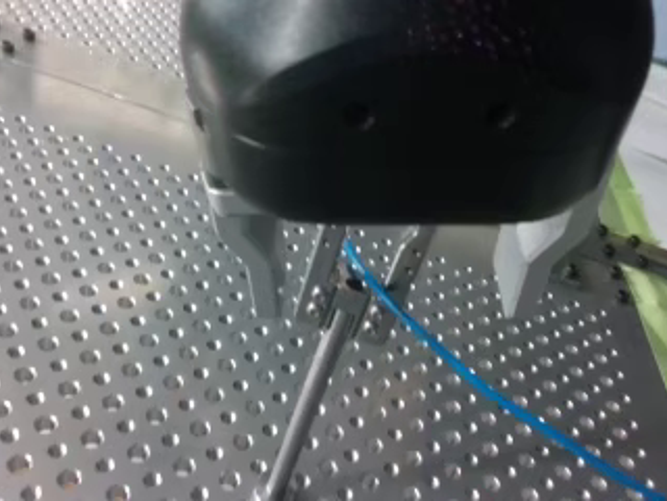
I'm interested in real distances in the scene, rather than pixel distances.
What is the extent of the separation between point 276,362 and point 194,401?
0.160ft

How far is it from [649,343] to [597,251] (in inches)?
4.02

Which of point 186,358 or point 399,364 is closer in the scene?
point 186,358

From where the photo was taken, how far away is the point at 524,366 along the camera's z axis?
0.376 metres

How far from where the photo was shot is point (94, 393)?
0.285 m

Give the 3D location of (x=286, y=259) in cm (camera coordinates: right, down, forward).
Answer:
(-2.9, 0.6, 39.4)

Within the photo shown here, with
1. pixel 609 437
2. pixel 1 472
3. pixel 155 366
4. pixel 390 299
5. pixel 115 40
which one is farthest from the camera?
pixel 115 40

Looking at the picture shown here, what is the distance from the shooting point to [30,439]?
260 millimetres

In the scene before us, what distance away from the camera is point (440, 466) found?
30.3cm

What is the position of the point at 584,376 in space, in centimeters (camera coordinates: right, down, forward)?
(15.4, 7.7, 38.4)

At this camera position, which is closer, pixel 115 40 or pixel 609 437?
pixel 609 437

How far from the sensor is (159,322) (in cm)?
32.7

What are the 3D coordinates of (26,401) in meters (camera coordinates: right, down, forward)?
(-0.132, 0.065, 0.274)

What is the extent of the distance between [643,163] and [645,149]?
46 millimetres

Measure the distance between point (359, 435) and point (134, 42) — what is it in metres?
0.425

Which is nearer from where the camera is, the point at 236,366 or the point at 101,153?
the point at 236,366

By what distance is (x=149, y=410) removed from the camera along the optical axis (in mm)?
285

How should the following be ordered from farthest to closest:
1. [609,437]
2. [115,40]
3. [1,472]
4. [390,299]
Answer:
1. [115,40]
2. [609,437]
3. [1,472]
4. [390,299]

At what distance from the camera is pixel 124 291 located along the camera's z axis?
33.8cm

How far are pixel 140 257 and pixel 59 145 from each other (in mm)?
120

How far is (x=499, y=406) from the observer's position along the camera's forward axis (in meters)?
0.343

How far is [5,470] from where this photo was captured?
247 millimetres

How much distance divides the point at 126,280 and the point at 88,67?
24.9 centimetres
